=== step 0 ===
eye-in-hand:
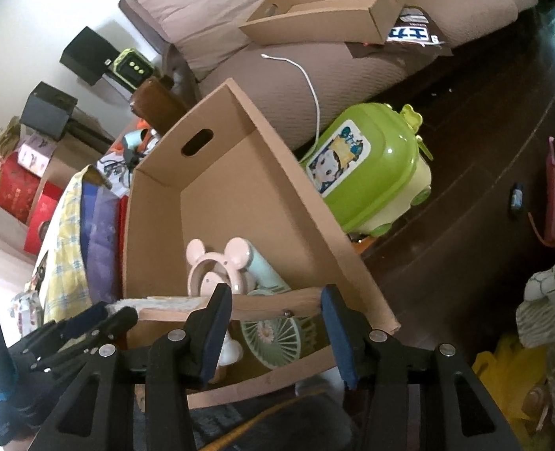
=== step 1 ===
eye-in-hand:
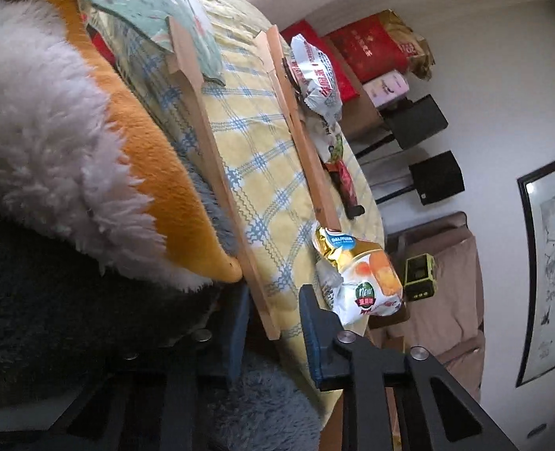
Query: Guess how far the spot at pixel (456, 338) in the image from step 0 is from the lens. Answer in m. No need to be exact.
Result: 0.43
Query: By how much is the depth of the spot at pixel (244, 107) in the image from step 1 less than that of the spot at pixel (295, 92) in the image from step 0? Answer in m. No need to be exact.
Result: 0.24
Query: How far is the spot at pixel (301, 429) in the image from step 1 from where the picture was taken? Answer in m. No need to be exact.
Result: 0.09
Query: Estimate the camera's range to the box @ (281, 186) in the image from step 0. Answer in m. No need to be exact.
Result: 0.32
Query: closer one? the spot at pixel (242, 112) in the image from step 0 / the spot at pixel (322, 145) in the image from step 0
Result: spot at pixel (242, 112) in the image from step 0
